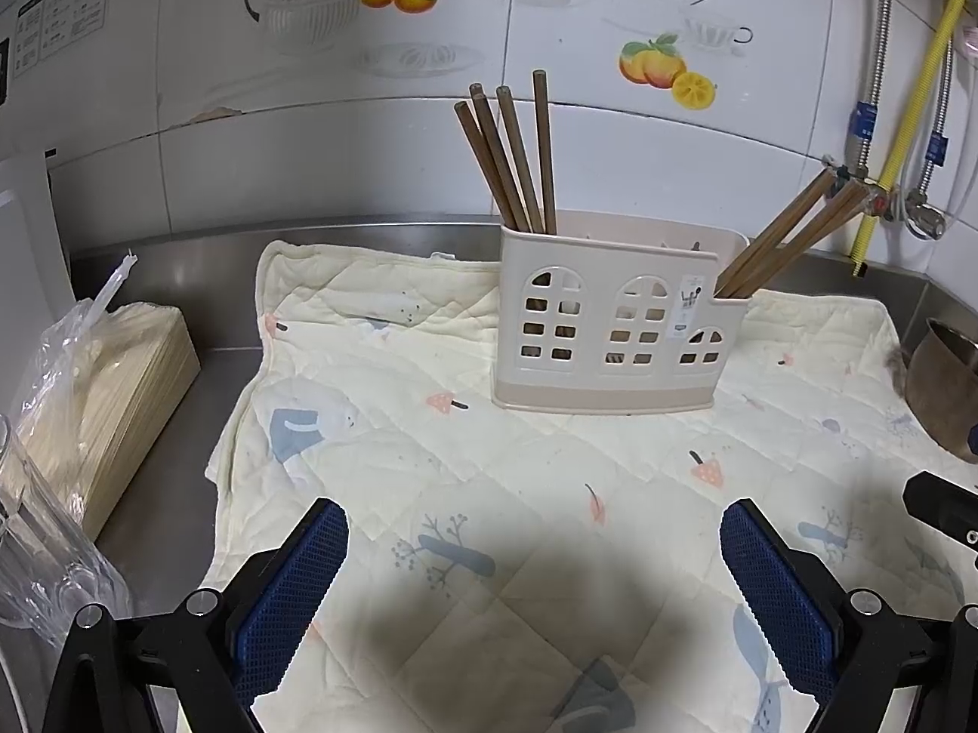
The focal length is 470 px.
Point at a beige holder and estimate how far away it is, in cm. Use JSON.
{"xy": [611, 315], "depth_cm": 31.6}
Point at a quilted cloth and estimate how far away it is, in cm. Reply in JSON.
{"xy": [535, 622], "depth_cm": 22.0}
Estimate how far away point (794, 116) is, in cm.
37.6
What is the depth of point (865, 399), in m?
0.418
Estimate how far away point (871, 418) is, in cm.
39.1
